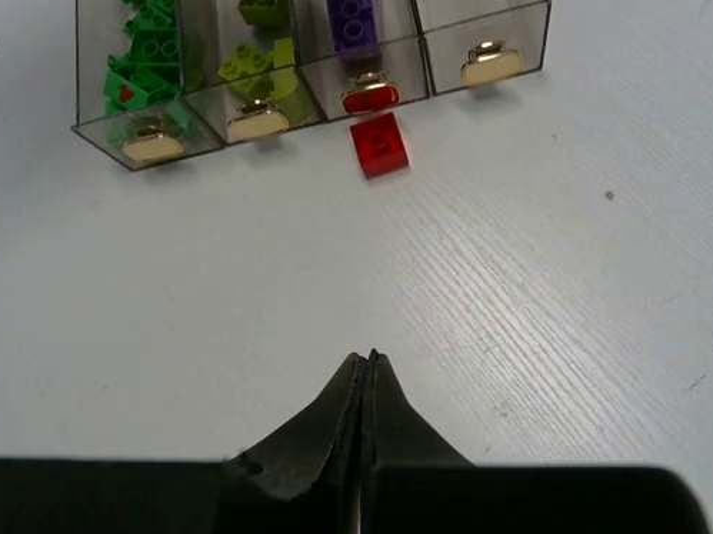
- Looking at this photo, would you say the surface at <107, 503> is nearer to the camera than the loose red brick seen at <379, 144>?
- Yes
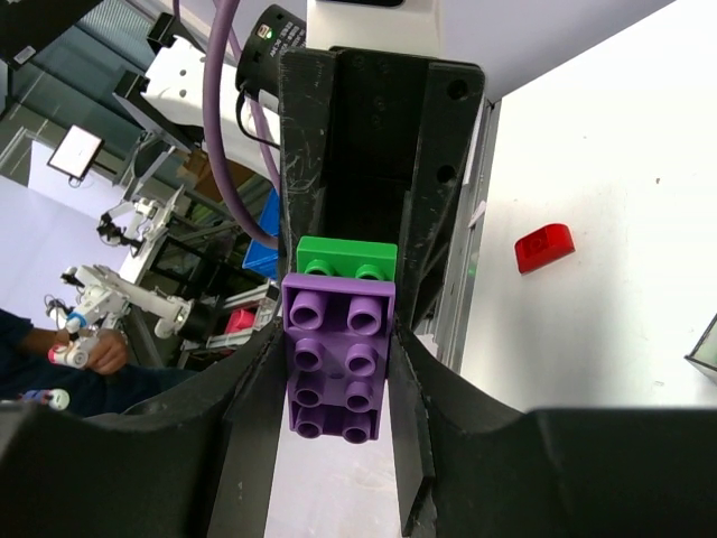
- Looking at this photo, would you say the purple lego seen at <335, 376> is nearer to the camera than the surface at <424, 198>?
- Yes
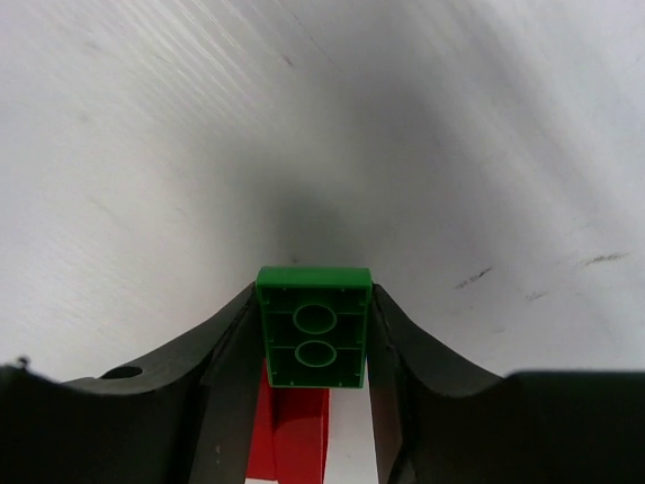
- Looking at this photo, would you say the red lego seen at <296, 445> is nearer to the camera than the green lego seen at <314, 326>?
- No
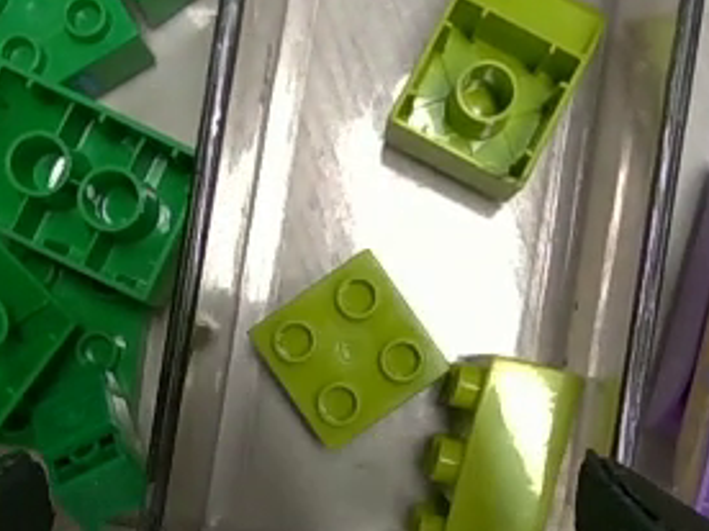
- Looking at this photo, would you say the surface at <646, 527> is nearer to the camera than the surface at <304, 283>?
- Yes
